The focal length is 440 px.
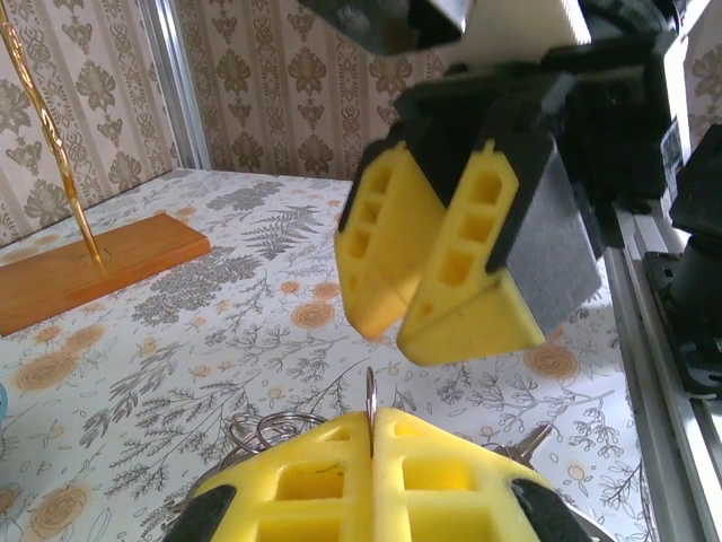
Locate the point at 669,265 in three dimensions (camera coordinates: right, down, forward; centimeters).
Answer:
(29.7, -0.6, 42.4)

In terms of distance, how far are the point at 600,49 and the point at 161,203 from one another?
0.658m

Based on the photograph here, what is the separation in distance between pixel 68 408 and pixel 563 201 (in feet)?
1.165

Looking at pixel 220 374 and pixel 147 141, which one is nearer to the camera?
pixel 220 374

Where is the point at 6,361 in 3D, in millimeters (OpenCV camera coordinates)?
(-299, 75, 363)

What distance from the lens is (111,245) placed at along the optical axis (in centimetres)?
50.5

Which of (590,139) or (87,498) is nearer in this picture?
(590,139)

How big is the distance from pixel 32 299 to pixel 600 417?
19.50 inches

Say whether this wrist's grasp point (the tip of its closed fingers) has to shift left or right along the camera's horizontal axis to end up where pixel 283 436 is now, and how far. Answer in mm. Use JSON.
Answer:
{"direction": "left", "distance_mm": 55}

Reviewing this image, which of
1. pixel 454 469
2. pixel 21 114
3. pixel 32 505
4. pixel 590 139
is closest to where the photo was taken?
pixel 454 469

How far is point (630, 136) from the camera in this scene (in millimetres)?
122

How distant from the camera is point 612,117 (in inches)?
4.82

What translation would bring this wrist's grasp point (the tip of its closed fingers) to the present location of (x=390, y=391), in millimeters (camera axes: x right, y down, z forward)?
(17, 52, 223)

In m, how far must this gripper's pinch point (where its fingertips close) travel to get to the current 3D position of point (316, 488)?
0.022

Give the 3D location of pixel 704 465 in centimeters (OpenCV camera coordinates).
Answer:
(20.0, 11.4, 25.6)

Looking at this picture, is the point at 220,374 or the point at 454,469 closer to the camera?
the point at 454,469

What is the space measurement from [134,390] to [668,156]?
353 millimetres

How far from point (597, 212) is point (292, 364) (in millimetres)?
260

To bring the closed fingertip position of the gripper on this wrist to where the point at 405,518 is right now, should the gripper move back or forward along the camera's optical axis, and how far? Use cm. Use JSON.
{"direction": "back", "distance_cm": 3.8}

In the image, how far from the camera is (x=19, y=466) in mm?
275

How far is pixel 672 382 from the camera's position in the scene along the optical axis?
1.022 ft

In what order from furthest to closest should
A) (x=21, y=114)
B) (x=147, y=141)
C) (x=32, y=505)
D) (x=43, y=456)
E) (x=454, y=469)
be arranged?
(x=147, y=141)
(x=21, y=114)
(x=43, y=456)
(x=32, y=505)
(x=454, y=469)

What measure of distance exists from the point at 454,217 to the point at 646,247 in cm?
45.0

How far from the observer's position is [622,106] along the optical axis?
0.390ft

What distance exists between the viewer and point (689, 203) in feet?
1.023

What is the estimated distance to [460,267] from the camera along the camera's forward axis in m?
0.120

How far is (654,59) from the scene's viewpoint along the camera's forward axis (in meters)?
0.109
